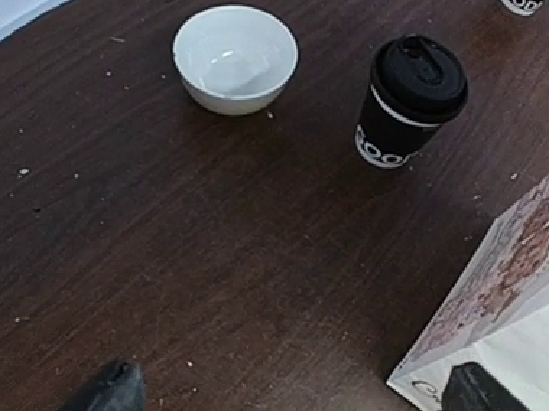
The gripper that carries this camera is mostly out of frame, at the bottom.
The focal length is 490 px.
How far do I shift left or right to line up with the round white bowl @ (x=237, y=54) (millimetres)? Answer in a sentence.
Seen from the wrist camera, the round white bowl @ (x=237, y=54) is offset from the fingertips by 60 millimetres left.

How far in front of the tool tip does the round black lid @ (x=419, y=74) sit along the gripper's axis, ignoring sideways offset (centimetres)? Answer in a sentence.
Looking down the gripper's axis, the fingertips are behind the round black lid @ (x=419, y=74) by 31.3 centimetres.

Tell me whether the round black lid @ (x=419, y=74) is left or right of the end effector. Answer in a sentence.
The side of the gripper that the round black lid @ (x=419, y=74) is on is the right.

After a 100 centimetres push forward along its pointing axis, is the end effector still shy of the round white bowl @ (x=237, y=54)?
nope

